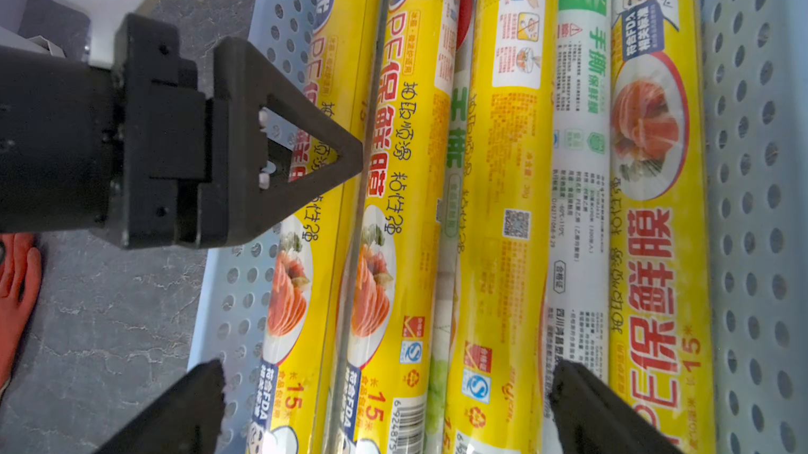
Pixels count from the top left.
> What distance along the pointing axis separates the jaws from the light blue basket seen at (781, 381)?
0.017 m
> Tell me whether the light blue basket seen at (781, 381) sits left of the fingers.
no
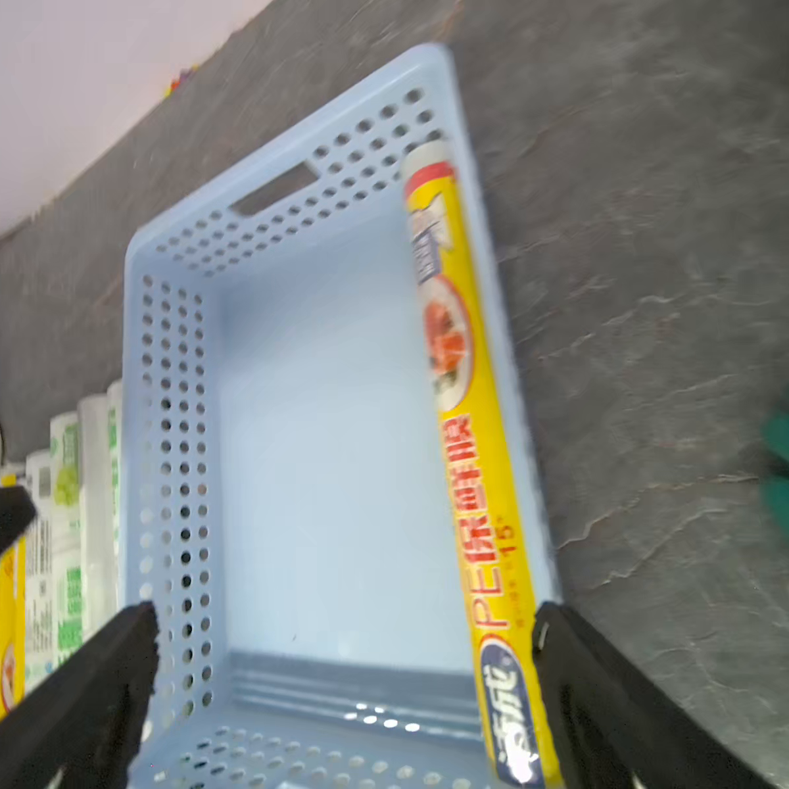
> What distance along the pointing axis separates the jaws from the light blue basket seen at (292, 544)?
0.167 m
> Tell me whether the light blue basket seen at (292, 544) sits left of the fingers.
yes
